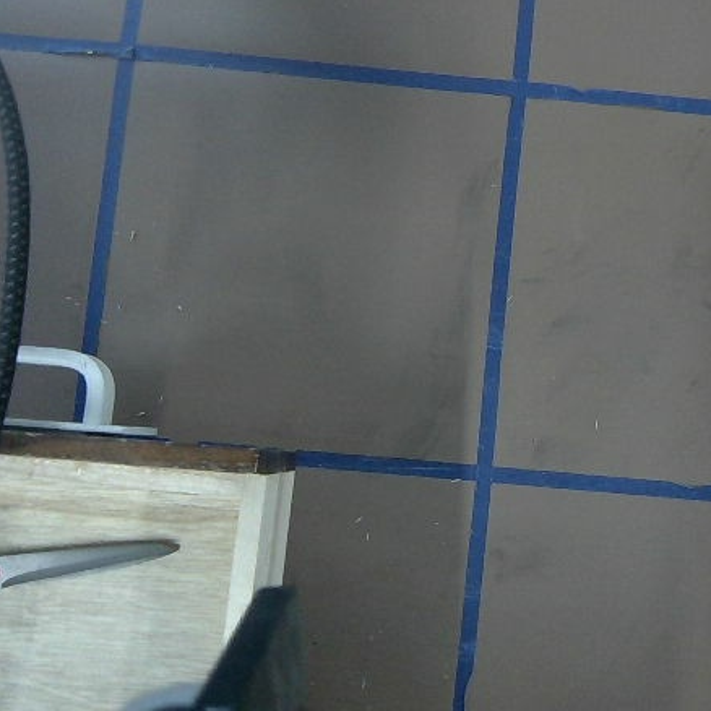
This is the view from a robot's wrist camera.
Operator check: the white plastic bar handle @ <98, 377> left or right of TCP?
Answer:
Left.
Along the gripper frame's vertical axis, how far is the white plastic bar handle @ <98, 377> from where the gripper points?
Answer:
Up by 1.9 cm.
